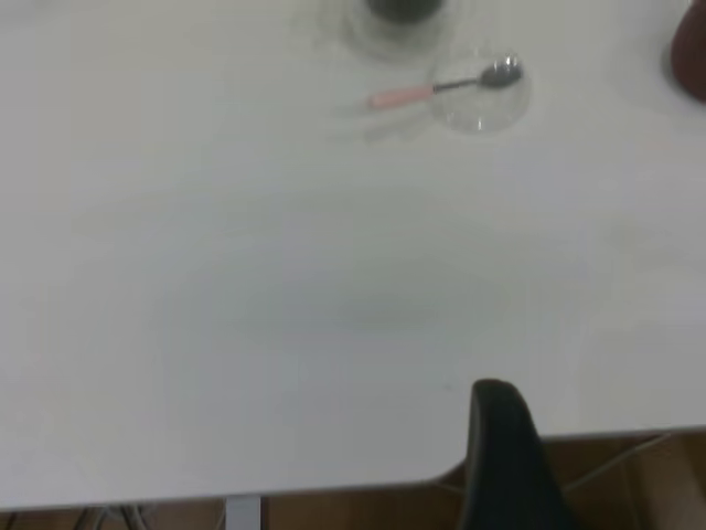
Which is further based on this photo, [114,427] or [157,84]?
[157,84]

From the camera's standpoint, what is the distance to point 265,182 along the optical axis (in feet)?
1.778

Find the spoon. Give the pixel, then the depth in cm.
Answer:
[442,85], 56.8 cm

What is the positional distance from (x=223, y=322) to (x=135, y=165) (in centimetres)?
16.2

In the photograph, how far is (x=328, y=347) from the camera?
1.585 feet

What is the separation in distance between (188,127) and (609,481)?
0.980 m

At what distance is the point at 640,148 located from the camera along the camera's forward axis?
536 millimetres

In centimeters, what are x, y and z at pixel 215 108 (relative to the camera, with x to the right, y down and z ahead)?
(-12.2, -13.9, 57.4)

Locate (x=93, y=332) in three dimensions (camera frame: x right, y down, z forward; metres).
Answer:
(-0.195, 0.044, 0.496)

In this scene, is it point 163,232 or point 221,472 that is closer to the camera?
point 221,472

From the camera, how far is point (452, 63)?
22.86 inches

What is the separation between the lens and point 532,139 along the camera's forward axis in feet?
1.789

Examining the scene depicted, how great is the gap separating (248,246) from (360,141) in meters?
0.127

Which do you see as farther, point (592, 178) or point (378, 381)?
point (592, 178)

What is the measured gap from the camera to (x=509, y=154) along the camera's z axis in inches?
21.31

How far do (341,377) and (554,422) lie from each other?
0.147 meters

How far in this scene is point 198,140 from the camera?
1.843 feet

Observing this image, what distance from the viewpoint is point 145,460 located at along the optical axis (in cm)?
45.7
